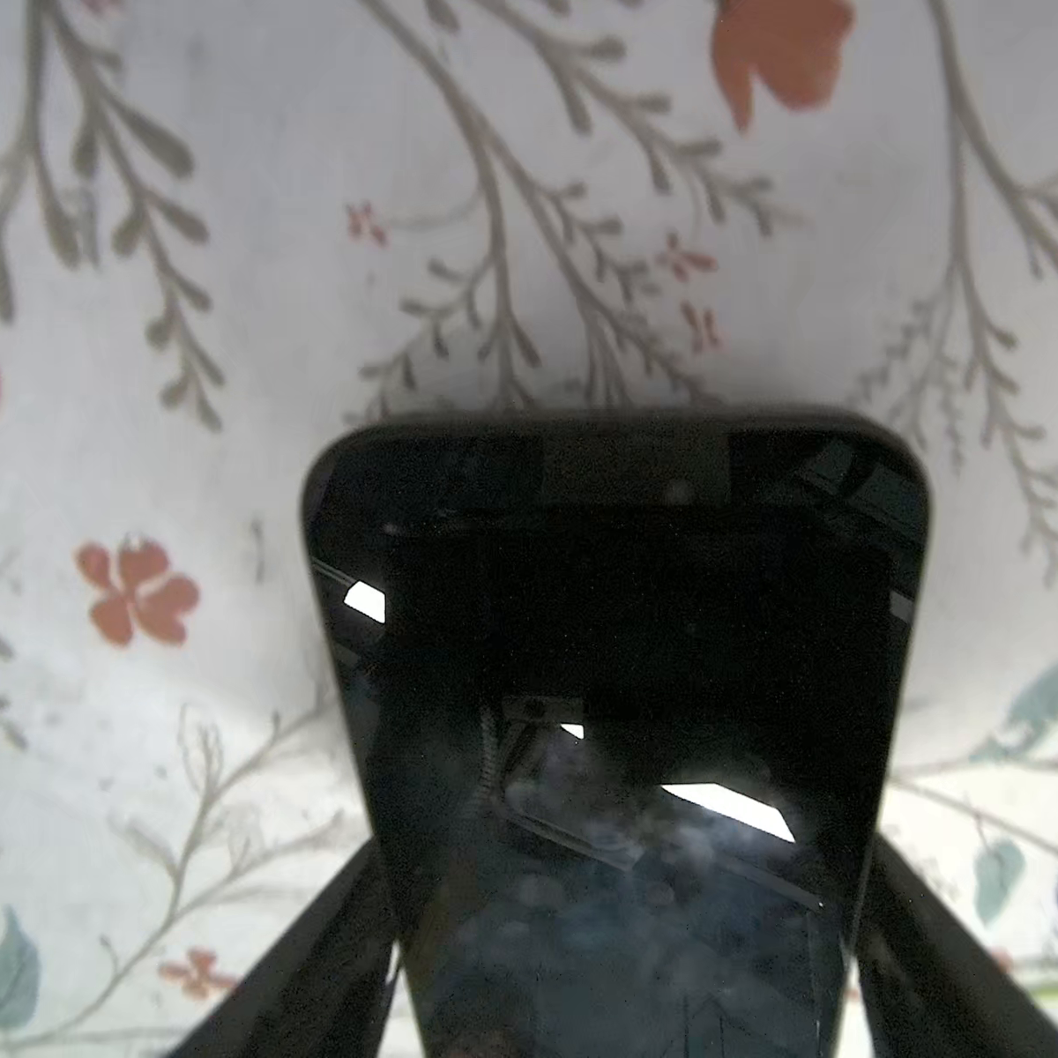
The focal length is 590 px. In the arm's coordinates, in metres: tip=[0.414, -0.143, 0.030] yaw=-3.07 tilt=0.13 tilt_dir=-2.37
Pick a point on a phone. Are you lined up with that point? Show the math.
Phone: pixel (585, 765)
Where the gripper would land: (617, 864)
Error right in the picture ≈ -0.004 m
Error up in the picture ≈ 0.025 m
Picture right, in the arm's axes = (cos(yaw), sin(yaw)) = (cos(-3.07), sin(-3.07)) = (-0.997, -0.072)
Picture up, in the arm's axes = (-sin(yaw), cos(yaw)) = (0.072, -0.997)
Move = error right × picture right + error up × picture up = -0.004 × (-0.997, -0.072) + 0.025 × (0.072, -0.997) = (0.006, -0.025) m
New position = tip + move = (0.414, -0.143) + (0.006, -0.025) = (0.420, -0.168) m
Length of the move = √(0.006² + (-0.025)²) = 0.026 m
Lined up (within 0.02 m)? 0.026 ≥ 0.02, so no
